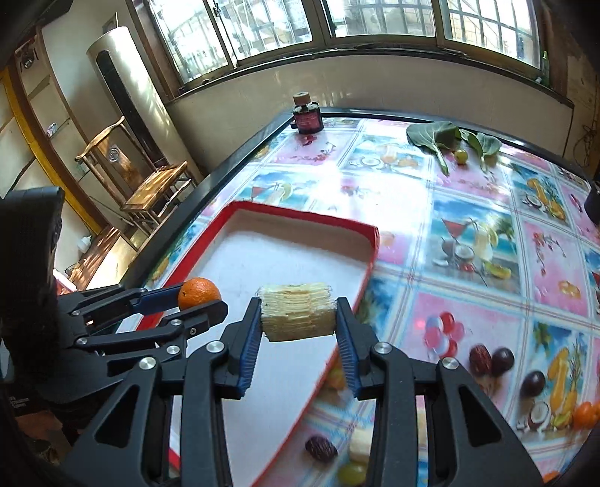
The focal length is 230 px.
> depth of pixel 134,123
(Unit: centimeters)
Depth: 117.6 cm.
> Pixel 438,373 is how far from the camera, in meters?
The depth is 0.062 m.
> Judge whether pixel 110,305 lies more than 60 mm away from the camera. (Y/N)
Y
